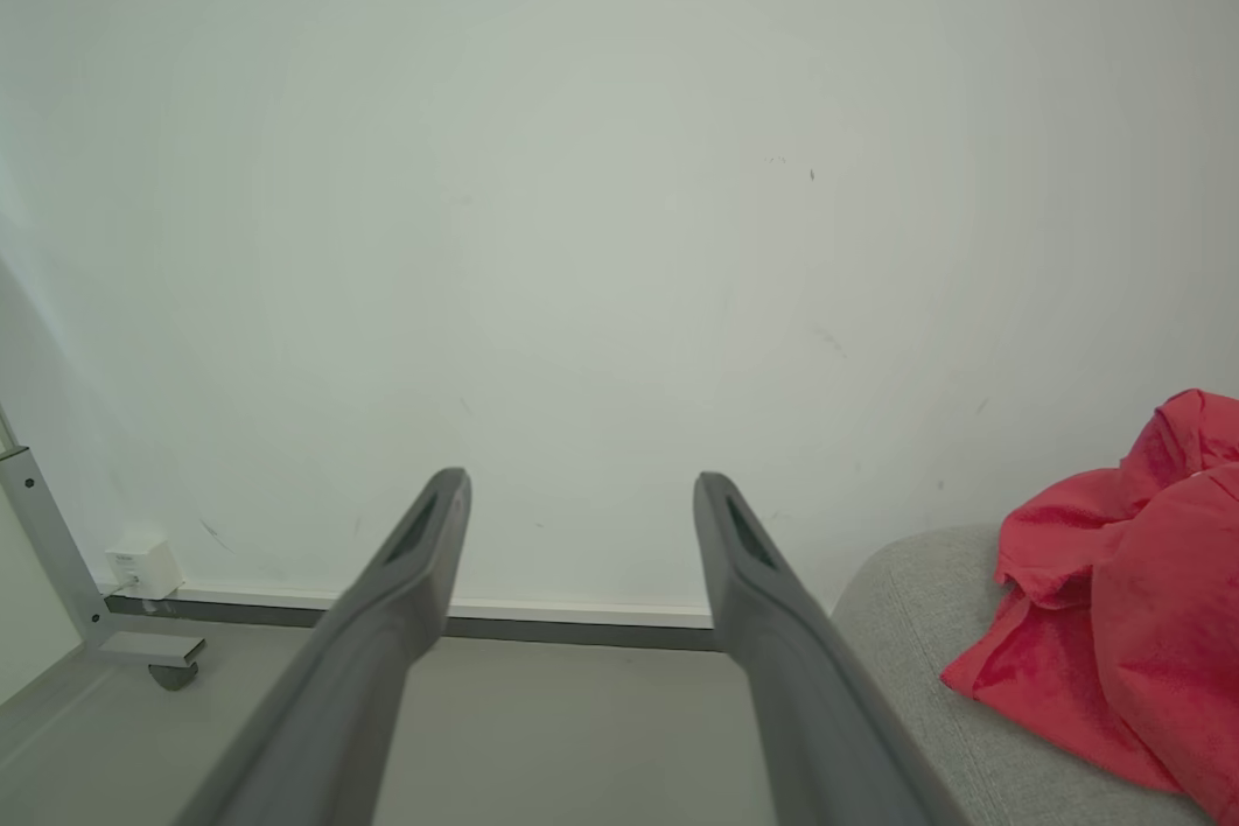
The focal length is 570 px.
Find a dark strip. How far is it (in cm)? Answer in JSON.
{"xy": [203, 611], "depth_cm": 94.6}
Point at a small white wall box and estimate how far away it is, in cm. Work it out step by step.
Location: (141, 559)
Edges: (135, 536), (155, 598)
Apparent size = sqrt((155 - 135)**2 + (598 - 536)**2) = 65 px
Physical size ~ 10.5 cm
Depth = focal length * physical size / apparent size = 570 * 10.5 / 65 = 92.1 cm
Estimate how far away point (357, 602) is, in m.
0.08
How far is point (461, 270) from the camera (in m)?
0.64
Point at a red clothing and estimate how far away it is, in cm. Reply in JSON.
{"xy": [1168, 553], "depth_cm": 22.3}
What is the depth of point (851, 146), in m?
0.52
